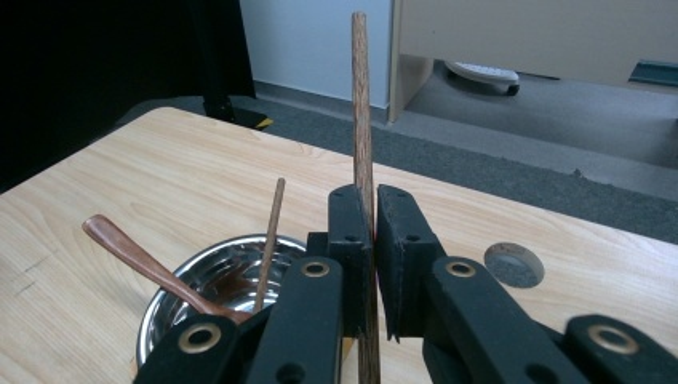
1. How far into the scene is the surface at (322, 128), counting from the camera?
The depth is 159.9 centimetres.
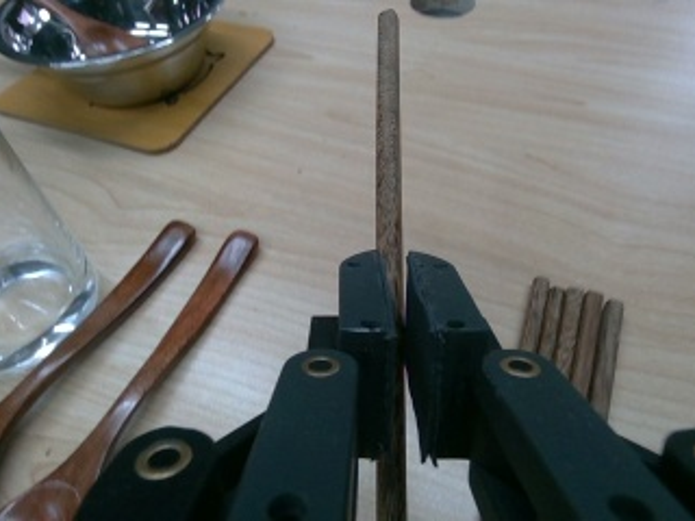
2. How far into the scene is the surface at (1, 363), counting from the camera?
The depth is 18.9 centimetres.
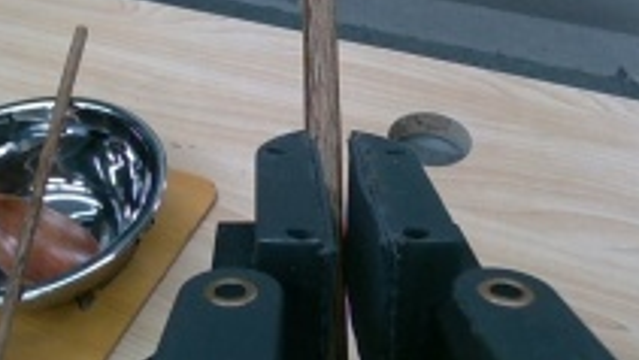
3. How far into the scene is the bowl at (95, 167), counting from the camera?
The depth is 34.2 centimetres.
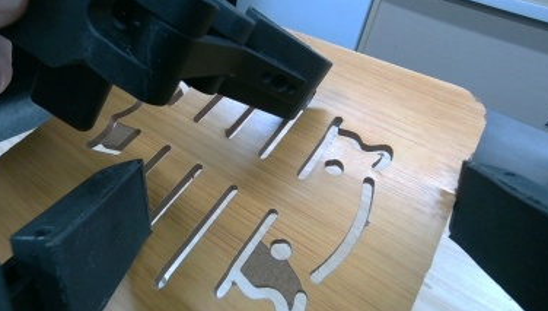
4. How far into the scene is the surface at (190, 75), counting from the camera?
The depth is 6.3 centimetres.
